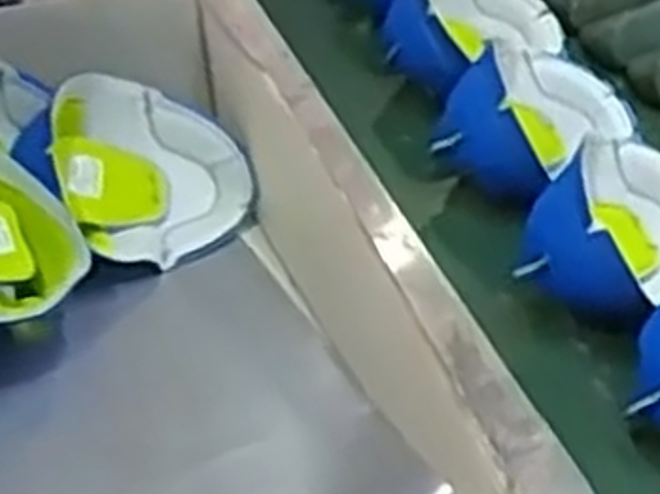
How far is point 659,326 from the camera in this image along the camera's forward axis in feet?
2.87

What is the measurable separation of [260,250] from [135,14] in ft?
0.73

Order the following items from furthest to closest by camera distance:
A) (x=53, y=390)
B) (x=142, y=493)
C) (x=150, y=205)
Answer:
(x=150, y=205), (x=53, y=390), (x=142, y=493)

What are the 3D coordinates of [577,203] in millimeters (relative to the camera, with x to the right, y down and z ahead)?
(180, -32, 952)

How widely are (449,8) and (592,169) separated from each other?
1.034 ft

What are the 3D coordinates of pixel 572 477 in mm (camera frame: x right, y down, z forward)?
(150, 143, 802)

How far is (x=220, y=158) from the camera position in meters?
1.04

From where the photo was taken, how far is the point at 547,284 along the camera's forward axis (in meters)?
0.96

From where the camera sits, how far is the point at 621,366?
3.132ft

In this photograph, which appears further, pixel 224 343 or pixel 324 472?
pixel 224 343

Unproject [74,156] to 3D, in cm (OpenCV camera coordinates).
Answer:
(-18.9, -6.6, 100.2)

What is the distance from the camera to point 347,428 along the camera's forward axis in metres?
0.83

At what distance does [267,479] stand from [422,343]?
128 millimetres

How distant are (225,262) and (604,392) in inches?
11.71

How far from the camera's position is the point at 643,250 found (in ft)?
3.27

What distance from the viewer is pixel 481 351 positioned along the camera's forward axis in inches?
36.34

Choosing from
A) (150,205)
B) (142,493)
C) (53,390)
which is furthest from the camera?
(150,205)

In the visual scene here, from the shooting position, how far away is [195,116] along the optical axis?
104.0 cm

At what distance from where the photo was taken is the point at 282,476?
806 millimetres

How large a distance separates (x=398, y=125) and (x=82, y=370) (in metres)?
0.42

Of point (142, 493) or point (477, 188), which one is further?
point (477, 188)

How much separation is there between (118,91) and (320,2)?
421mm
